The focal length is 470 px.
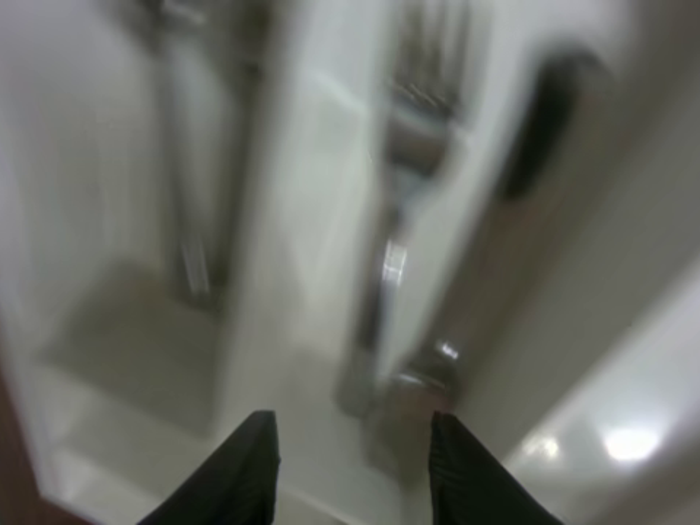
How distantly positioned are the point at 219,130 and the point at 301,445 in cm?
14.8

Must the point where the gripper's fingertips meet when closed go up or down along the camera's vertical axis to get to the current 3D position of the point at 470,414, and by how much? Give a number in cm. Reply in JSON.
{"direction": "down", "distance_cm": 2.8}

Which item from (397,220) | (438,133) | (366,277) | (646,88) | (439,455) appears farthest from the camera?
(366,277)

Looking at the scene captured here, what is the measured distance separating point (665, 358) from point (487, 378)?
0.205 feet

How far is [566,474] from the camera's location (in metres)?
0.217

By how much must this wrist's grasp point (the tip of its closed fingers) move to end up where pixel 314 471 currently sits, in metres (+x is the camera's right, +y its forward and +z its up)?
(-0.016, 0.127, -0.064)

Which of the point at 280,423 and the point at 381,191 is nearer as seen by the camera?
the point at 381,191

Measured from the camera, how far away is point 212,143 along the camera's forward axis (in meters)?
0.179

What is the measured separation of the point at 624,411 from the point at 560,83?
132 millimetres

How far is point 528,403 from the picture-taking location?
15.3 cm

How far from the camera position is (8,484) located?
0.525 meters

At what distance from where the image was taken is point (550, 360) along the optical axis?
0.148 meters

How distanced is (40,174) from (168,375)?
106 mm

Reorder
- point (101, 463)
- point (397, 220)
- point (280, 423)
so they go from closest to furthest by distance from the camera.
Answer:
point (397, 220) → point (280, 423) → point (101, 463)

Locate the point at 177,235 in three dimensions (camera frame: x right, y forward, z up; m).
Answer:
(-0.078, 0.212, 0.012)

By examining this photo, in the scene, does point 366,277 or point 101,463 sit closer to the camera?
point 366,277

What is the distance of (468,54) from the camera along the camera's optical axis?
5.39 inches

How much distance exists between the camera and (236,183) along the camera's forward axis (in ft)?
0.608

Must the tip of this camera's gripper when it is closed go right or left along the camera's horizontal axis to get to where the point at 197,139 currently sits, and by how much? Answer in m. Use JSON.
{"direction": "left", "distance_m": 0.057}

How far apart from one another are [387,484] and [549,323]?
0.119m

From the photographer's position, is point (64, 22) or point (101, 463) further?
point (101, 463)

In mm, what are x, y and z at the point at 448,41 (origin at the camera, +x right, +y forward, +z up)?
(29, 137, 64)

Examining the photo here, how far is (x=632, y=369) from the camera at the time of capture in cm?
17.5

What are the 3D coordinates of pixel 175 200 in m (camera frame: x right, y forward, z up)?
(-0.074, 0.199, 0.026)

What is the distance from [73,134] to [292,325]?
122 mm

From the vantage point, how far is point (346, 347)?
0.220 m

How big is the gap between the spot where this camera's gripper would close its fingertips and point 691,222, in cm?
9.2
